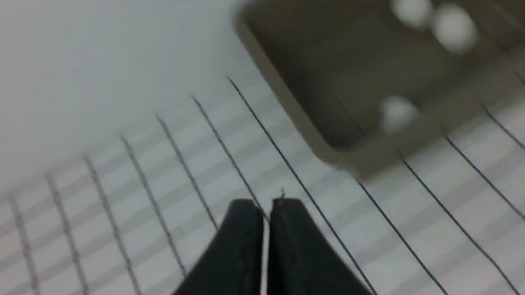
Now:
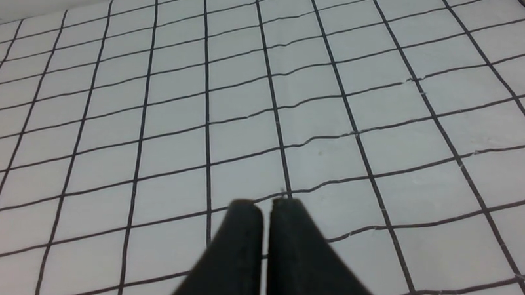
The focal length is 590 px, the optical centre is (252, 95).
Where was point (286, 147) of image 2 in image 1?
out of view
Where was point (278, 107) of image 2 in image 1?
hidden
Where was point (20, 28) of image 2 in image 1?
out of view
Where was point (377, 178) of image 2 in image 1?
out of view
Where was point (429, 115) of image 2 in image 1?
hidden
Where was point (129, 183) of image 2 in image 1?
out of view
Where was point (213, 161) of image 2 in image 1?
out of view
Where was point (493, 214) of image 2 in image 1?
out of view
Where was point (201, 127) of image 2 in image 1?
out of view
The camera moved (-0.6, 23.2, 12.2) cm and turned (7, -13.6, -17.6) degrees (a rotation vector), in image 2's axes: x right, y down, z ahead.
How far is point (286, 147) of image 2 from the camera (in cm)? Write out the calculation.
Match in image 1: out of view, so can't triangulate
Depth ≈ 36.2 cm
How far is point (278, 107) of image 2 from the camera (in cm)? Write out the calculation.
Match in image 1: hidden, so can't triangulate
Depth ≈ 39.4 cm
